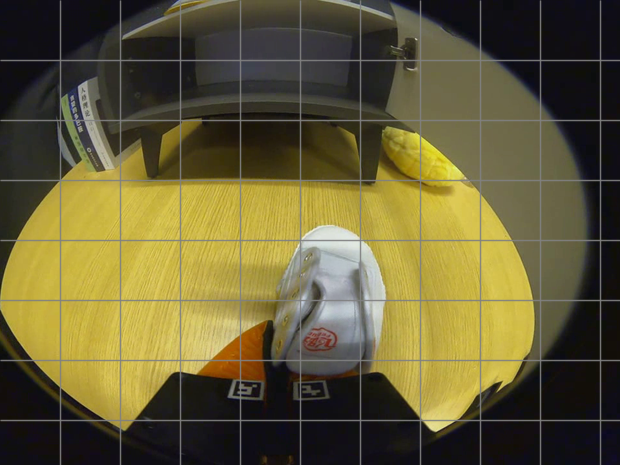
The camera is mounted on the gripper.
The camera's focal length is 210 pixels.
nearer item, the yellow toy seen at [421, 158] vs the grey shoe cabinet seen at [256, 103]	The grey shoe cabinet
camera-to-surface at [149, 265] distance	17.4 cm
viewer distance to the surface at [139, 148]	32.4 cm
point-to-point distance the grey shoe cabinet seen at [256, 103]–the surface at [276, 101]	2.0 cm
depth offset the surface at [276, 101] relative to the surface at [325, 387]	11.6 cm
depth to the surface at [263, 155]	31.0 cm
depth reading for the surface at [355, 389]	6.1 cm
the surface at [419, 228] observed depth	24.8 cm
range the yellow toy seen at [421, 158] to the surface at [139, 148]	56.5 cm
